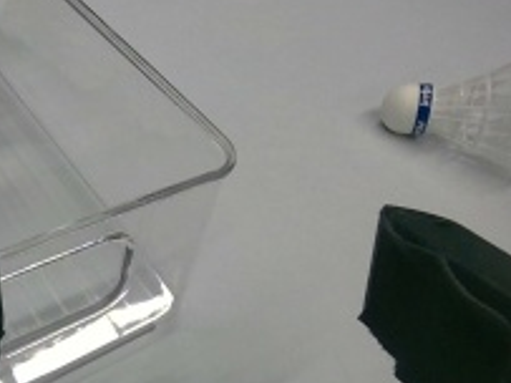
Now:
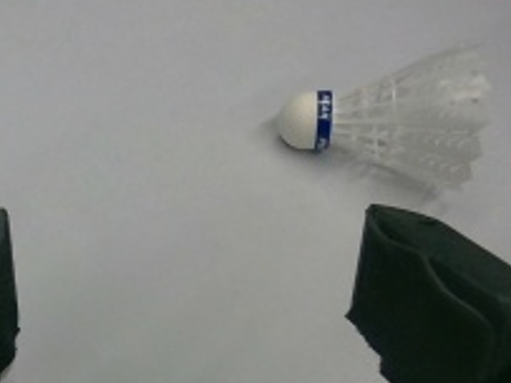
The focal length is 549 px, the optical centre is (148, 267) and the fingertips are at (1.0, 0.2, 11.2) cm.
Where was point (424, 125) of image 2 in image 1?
out of view
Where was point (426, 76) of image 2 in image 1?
out of view
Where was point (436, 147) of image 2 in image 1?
out of view
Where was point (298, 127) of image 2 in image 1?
[399, 113]
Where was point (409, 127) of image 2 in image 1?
[500, 114]
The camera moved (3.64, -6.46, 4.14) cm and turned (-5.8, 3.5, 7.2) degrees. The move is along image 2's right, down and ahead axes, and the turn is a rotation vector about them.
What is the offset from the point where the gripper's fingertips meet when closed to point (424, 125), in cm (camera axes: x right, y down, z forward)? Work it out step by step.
In image 1: out of view, so can't triangulate
Estimated depth ≈ 22.1 cm
Right of the camera = (x - centre x) × depth / focal length = (424 - 148) × 22.1 / 549 = 11.1 cm
Down from the camera = (y - centre y) × depth / focal length = (125 - 267) × 22.1 / 549 = -5.7 cm
Offset = (right, down, depth) - fingertips = (11.1, -5.7, 22.1) - (1.0, 0.2, 11.2) = (10.1, -5.9, 10.9) cm
Would closing now pinch that exact spot? no
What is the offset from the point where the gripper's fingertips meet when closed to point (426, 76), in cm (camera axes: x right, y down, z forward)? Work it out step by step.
In image 1: out of view, so can't triangulate
Estimated depth ≈ 22.4 cm
Right of the camera ≈ 11.5 cm
Down from the camera ≈ -7.9 cm
Offset = (right, down, depth) - fingertips = (11.5, -7.9, 22.4) - (1.0, 0.2, 11.2) = (10.5, -8.1, 11.2) cm
Would closing now pinch that exact spot? no
